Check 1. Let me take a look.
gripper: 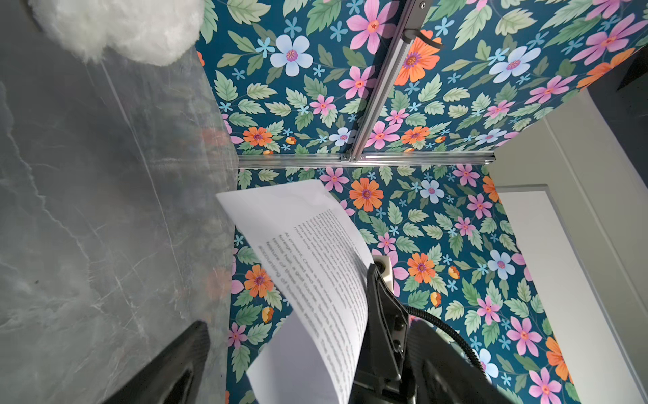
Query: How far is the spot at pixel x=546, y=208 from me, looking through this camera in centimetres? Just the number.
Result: 96.2
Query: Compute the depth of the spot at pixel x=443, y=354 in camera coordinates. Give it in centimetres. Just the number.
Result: 7.3
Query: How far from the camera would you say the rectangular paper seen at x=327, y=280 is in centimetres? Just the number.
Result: 14.4
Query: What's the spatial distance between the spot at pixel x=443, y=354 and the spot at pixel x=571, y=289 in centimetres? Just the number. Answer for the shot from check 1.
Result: 121.8
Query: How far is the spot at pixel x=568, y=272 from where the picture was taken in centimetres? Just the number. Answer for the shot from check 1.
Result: 86.0
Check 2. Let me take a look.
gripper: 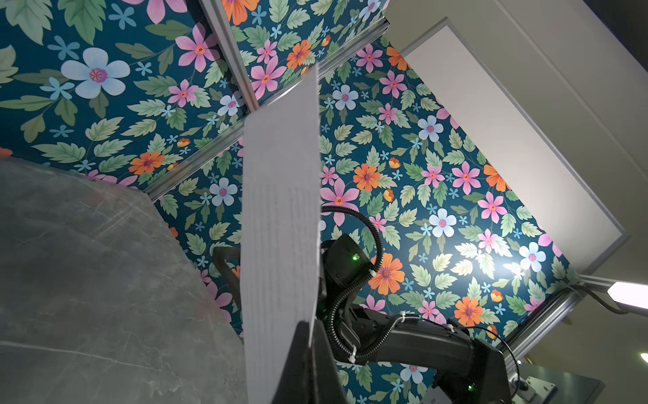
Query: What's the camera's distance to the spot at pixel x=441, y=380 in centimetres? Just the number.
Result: 37.9
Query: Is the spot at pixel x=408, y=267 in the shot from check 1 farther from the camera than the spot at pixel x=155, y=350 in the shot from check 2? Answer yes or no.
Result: yes
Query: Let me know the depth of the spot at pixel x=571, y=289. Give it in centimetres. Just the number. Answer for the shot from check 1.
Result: 83.6
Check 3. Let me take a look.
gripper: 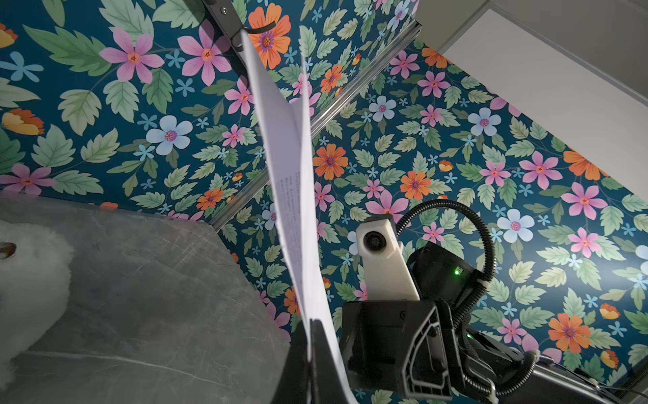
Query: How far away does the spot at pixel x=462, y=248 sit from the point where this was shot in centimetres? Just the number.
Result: 66.3
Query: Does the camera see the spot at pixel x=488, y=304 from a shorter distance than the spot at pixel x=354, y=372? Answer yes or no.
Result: no
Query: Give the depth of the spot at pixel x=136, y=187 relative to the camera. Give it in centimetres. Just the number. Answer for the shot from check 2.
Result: 63.8
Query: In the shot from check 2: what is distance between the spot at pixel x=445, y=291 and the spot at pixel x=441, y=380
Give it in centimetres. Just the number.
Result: 40.7
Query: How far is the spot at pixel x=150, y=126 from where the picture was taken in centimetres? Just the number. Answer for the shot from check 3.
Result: 41.8
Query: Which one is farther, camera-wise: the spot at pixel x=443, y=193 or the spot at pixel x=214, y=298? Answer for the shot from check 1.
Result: spot at pixel x=443, y=193
